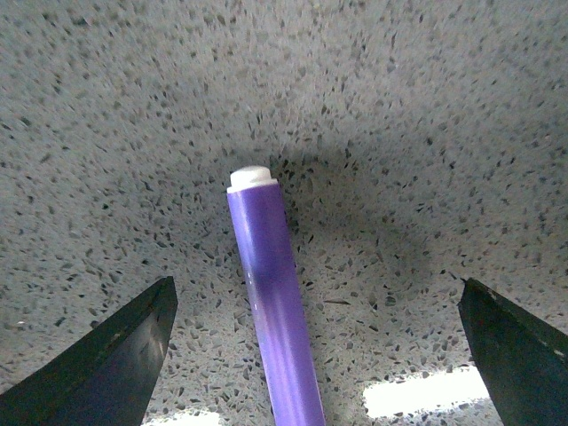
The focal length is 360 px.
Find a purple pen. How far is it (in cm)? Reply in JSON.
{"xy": [253, 194], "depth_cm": 9.9}
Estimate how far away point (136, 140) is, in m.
0.109
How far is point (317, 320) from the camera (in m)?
0.114
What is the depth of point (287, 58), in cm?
10.9
